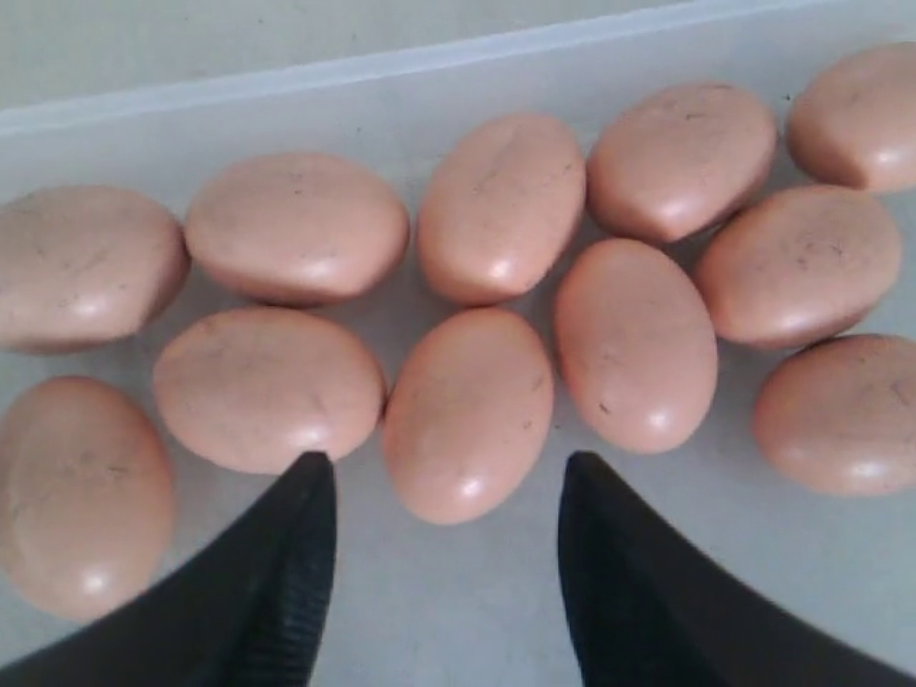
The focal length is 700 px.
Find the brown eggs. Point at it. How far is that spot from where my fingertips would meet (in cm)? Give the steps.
Where the fingertips would meet: pixel (452, 501), depth ≈ 12.0 cm
Brown eggs: pixel (468, 415), depth ≈ 16.4 cm
Forward = object depth - fingertip depth = 16.4 - 12.0 = 4.4 cm
Right of the fingertips ≈ 0.4 cm
Down from the fingertips ≈ -0.8 cm
Distance = sqrt(forward^2 + right^2 + down^2) = sqrt(4.4^2 + 0.4^2 + (-0.8)^2) = 4.5 cm
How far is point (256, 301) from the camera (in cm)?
18.4
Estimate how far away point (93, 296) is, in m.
0.167
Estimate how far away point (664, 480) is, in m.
0.217
